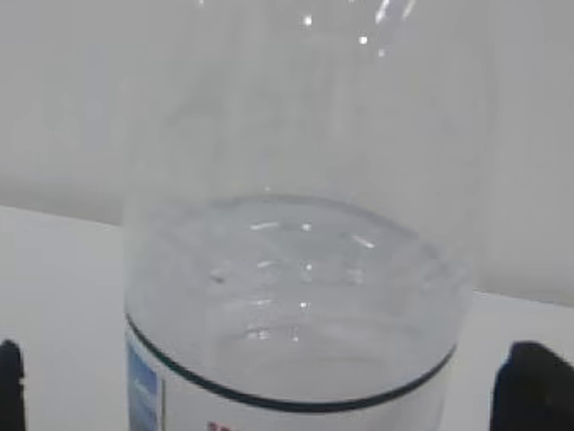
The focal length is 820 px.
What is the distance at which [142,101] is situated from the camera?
0.382 metres

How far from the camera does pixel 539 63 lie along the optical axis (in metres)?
0.340

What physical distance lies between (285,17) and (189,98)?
0.060 m

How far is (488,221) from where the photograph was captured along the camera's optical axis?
1.243ft

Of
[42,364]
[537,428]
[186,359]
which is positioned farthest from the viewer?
[42,364]

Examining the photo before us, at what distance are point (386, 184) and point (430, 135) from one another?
31mm

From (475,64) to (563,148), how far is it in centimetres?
5.3

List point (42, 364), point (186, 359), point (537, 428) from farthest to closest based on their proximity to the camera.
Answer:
point (42, 364) → point (186, 359) → point (537, 428)

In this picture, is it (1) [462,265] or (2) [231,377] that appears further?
(1) [462,265]

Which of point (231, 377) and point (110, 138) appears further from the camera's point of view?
point (110, 138)

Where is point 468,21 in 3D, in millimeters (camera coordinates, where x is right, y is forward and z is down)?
(73, 336, -79)

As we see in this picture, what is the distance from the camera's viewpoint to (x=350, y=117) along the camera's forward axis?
0.363 meters

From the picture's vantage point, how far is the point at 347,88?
0.357 m

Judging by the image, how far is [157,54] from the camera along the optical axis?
36.9cm

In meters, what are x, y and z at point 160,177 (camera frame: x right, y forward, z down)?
(-0.062, 0.400, -0.018)

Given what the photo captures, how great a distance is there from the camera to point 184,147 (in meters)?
0.389

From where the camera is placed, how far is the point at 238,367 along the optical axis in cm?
13.5

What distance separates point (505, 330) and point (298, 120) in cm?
12.7

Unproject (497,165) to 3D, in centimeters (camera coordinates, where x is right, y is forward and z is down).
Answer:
(9.2, 36.5, -2.2)

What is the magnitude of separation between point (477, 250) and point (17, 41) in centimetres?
23.4

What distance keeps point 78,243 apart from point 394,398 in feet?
0.881

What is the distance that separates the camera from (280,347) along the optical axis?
0.134 metres
